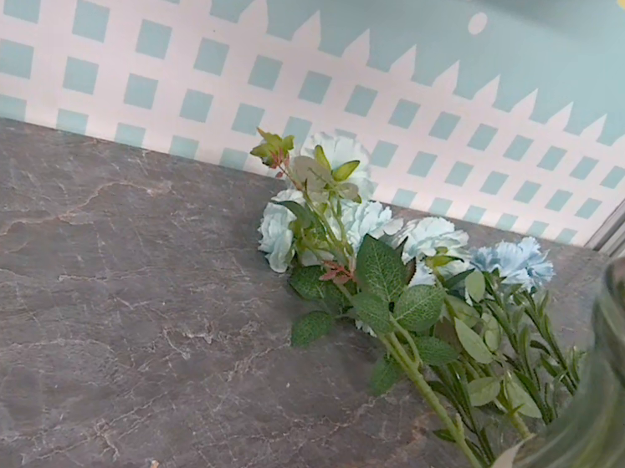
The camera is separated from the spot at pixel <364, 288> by 44 cm.
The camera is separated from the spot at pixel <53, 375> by 30 cm.
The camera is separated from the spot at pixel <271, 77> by 60 cm.
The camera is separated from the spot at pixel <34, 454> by 26 cm.
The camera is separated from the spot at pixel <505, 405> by 46 cm.
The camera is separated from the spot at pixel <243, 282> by 45 cm.
